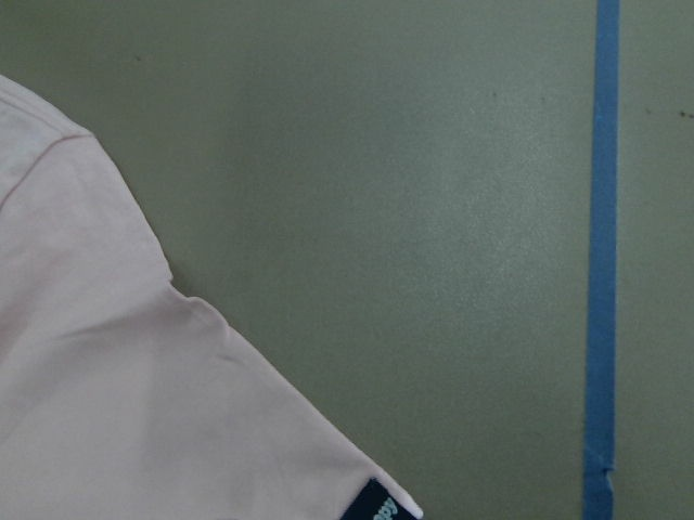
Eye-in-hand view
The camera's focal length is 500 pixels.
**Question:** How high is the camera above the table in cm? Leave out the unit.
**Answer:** 18.8

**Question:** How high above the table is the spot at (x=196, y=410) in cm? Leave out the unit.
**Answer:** 0.0

